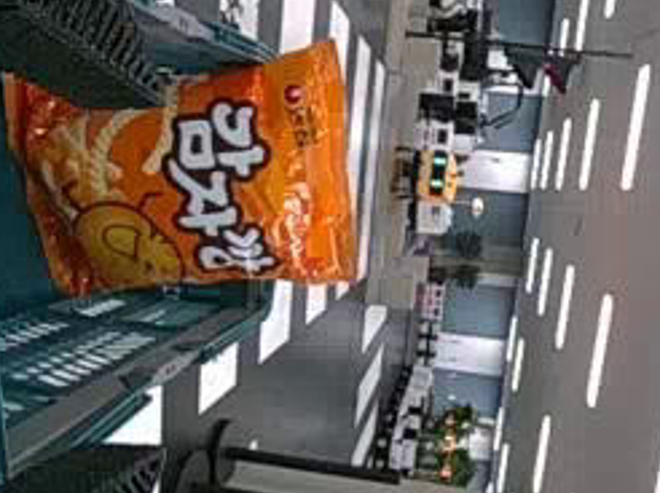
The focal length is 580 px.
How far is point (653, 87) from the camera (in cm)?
558.6
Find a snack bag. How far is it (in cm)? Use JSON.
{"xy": [189, 191], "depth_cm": 38.1}
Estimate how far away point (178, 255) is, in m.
0.40
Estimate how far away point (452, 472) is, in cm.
1014.9
